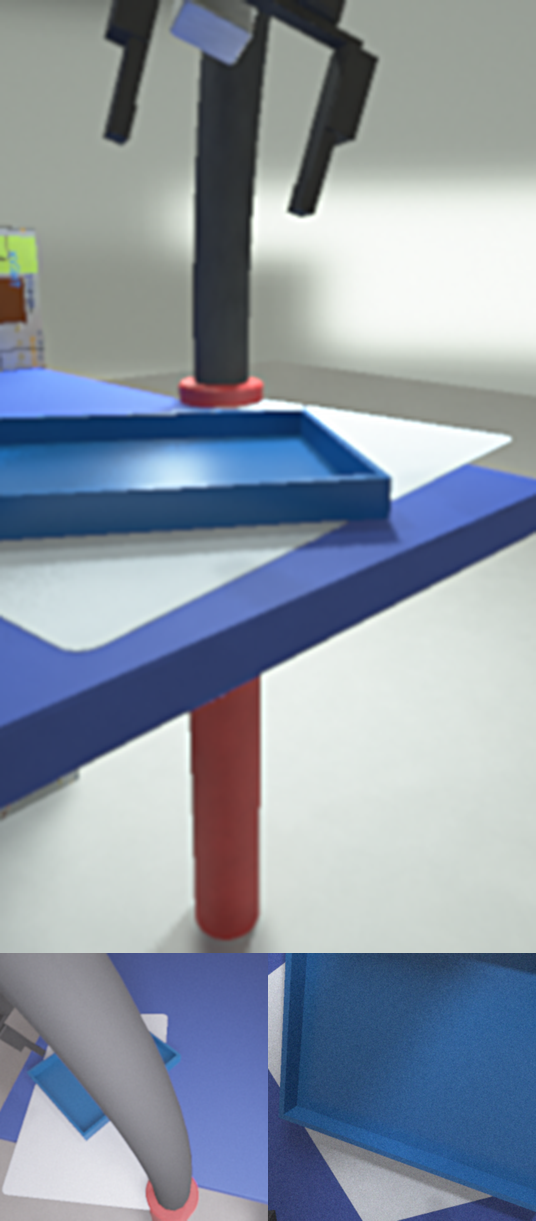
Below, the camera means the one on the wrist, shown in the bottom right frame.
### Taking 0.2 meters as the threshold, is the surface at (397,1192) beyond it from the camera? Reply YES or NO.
YES

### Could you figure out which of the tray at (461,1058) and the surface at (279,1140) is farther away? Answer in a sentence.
Between the tray at (461,1058) and the surface at (279,1140), the greater distance from the camera belongs to the surface at (279,1140).

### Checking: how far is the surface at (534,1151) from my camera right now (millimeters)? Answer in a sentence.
Seen from the camera, the surface at (534,1151) lies at a depth of 306 millimeters.

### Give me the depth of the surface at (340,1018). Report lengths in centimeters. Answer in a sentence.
The surface at (340,1018) appears at a camera distance of 32.4 centimeters.

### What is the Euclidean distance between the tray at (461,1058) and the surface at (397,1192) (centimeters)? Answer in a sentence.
The real-world distance between the tray at (461,1058) and the surface at (397,1192) is approximately 16.3 centimeters.

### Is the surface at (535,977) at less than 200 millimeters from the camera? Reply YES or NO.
NO

